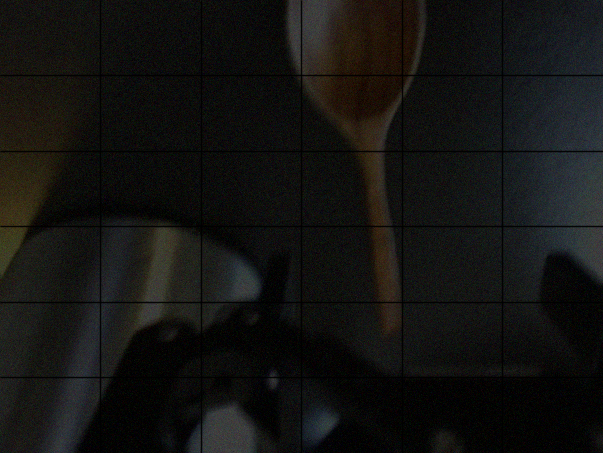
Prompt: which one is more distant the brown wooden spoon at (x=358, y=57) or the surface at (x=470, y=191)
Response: The surface at (x=470, y=191).

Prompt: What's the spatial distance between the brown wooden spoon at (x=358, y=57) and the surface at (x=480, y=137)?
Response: ~66 mm.

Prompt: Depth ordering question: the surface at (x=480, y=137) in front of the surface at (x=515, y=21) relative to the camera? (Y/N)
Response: N.

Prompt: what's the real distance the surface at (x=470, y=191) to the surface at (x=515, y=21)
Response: ~79 mm.

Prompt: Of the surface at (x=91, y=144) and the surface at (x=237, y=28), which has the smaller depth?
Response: The surface at (x=237, y=28).

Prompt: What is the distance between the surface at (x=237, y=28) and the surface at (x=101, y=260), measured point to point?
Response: ~114 mm.

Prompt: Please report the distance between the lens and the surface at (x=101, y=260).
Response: ~204 mm.

